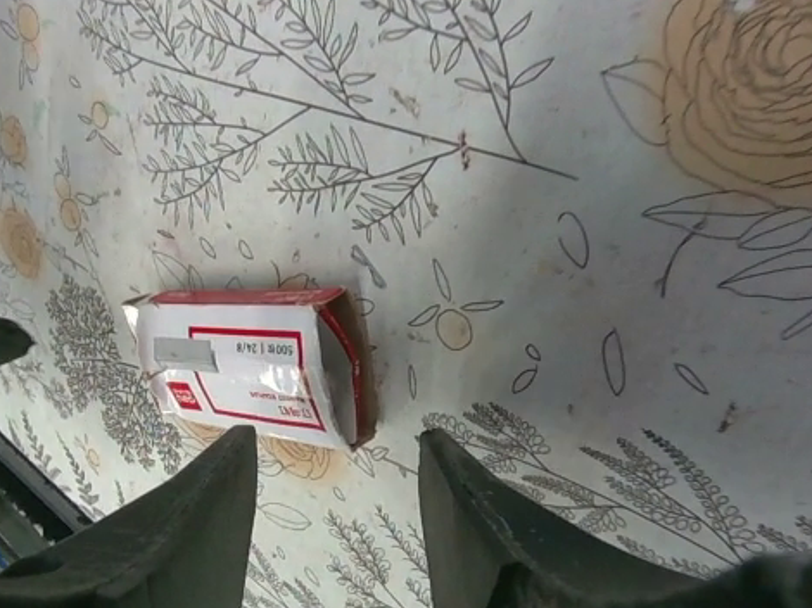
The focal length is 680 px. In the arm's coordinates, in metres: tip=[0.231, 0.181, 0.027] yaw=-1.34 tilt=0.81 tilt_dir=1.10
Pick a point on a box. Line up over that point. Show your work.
Box: pixel (273, 360)
Where the gripper would land: (397, 406)
Error right in the picture ≈ -0.025 m
Error up in the picture ≈ 0.011 m
Picture right, in the arm's axes = (cos(yaw), sin(yaw)) = (cos(-1.34), sin(-1.34)) = (0.229, -0.973)
Picture up, in the arm's axes = (-sin(yaw), cos(yaw)) = (0.973, 0.229)
Move = error right × picture right + error up × picture up = -0.025 × (0.229, -0.973) + 0.011 × (0.973, 0.229) = (0.005, 0.027) m
New position = tip + move = (0.231, 0.181) + (0.005, 0.027) = (0.236, 0.208) m
Length of the move = √(0.005² + 0.027²) = 0.027 m
Lined up already (within 0.02 m)? 0.027 ≥ 0.02, so no
